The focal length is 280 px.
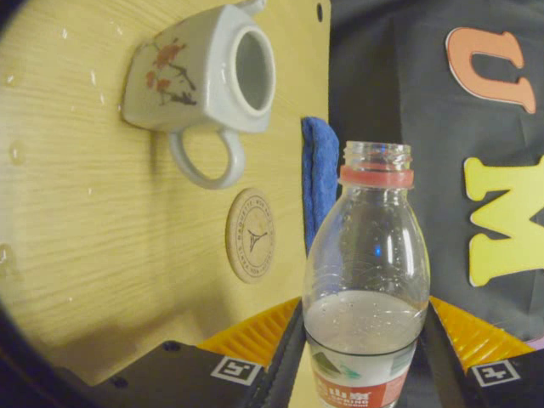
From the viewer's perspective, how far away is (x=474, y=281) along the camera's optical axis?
1.709ft

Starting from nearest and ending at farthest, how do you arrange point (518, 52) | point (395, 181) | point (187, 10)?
point (395, 181) → point (187, 10) → point (518, 52)

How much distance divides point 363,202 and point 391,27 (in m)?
0.880

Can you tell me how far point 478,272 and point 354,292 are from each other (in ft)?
2.121

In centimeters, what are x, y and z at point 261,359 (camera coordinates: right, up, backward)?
(-1.0, -6.5, -8.7)

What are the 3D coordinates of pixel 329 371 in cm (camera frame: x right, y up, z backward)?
(1.9, -9.6, -11.3)

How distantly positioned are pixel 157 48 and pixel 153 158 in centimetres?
9.0

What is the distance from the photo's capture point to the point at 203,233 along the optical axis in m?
0.243

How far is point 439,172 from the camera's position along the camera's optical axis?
0.583m

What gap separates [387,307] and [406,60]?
812 millimetres

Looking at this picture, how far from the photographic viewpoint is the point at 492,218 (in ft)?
1.711

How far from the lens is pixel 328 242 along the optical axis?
114 mm

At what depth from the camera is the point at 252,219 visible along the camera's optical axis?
0.311 metres

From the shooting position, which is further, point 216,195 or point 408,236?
point 216,195

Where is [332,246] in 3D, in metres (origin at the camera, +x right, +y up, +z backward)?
(0.025, -0.020, -0.111)

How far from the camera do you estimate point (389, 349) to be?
9.6 cm

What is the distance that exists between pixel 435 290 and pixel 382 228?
614 millimetres

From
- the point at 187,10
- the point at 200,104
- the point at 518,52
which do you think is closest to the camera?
the point at 200,104

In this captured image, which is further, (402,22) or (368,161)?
(402,22)

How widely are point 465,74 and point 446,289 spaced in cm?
71.2

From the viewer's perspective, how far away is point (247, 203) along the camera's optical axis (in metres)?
0.306

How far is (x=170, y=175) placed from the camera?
8.28 inches

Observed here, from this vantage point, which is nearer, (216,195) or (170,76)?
(170,76)
